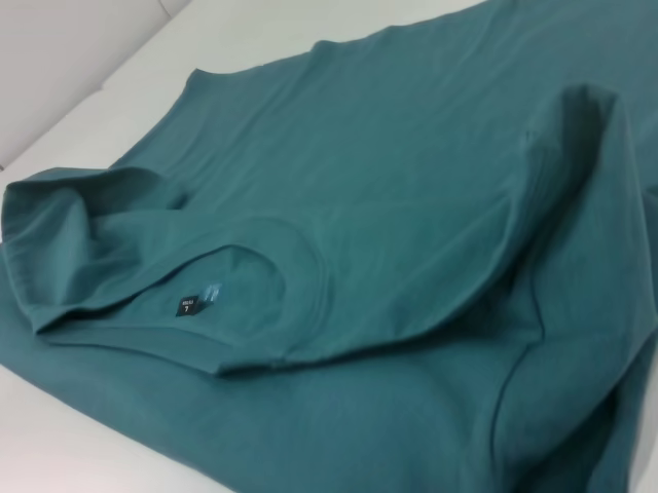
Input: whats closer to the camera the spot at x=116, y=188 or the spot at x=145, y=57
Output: The spot at x=116, y=188
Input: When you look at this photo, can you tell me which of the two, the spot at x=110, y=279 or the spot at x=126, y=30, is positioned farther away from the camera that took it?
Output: The spot at x=126, y=30
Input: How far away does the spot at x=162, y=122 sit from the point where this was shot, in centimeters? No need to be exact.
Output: 70 cm
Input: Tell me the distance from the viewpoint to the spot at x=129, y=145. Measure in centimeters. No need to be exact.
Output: 71 cm
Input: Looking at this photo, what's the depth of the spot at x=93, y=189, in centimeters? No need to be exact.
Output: 60 cm
